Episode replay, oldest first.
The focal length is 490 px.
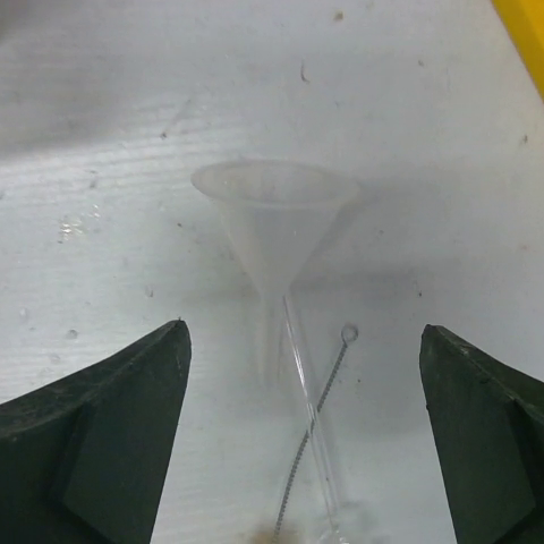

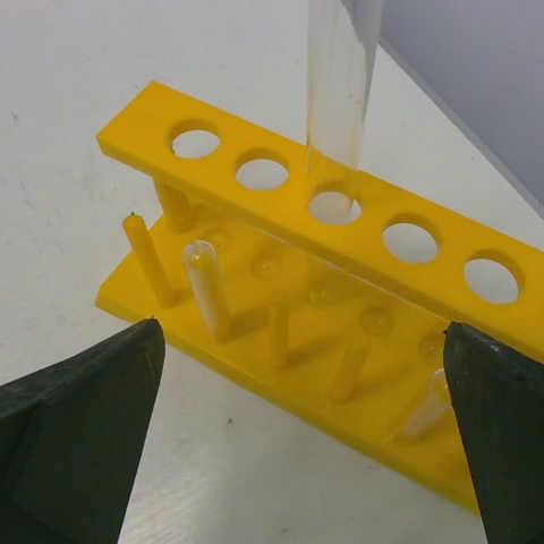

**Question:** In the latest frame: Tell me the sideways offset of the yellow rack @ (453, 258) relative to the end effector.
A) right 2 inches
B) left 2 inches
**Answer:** A) right 2 inches

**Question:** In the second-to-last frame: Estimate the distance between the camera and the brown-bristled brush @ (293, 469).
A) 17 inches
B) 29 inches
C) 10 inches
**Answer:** C) 10 inches

